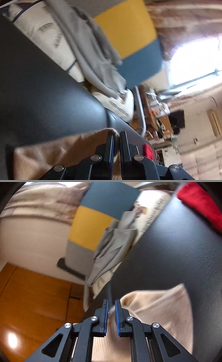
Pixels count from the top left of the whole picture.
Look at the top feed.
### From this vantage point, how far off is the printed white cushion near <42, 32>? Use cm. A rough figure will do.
35

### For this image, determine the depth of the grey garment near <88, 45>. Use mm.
553

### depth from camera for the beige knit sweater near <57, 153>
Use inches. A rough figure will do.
6

